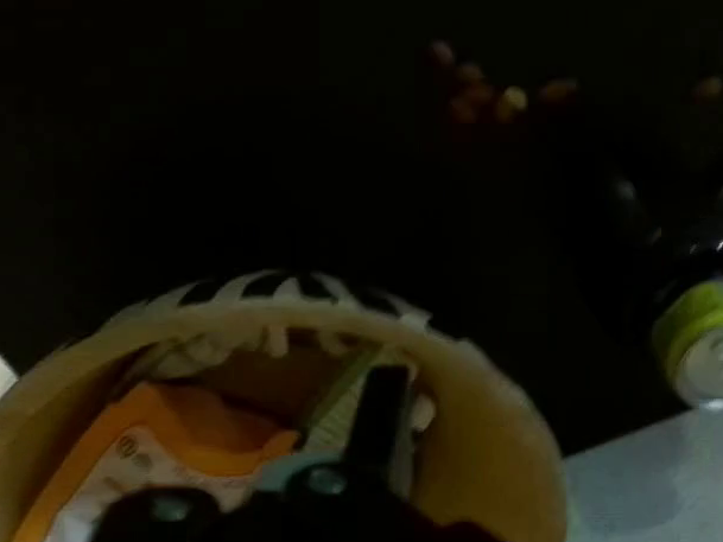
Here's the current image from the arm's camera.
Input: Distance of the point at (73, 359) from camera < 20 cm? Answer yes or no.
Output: No
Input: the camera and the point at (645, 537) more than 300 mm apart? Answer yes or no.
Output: Yes
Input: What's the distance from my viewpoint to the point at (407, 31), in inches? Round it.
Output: Around 19 in.
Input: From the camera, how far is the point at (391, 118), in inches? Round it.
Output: The point at (391, 118) sits about 20 in away.
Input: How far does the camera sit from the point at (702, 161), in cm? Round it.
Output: Depth: 52 cm.
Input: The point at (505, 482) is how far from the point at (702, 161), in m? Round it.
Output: Close to 0.23 m.
